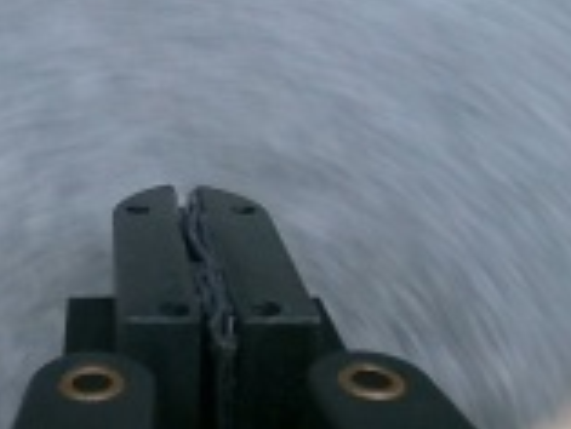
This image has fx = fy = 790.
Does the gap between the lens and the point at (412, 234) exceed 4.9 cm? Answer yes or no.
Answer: yes
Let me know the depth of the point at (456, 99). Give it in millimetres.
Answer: 146 mm
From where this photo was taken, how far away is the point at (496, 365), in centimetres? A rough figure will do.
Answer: 12 cm
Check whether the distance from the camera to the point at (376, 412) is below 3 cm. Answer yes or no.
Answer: no
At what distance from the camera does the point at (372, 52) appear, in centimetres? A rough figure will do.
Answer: 13 cm
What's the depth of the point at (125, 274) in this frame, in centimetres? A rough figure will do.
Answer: 8 cm
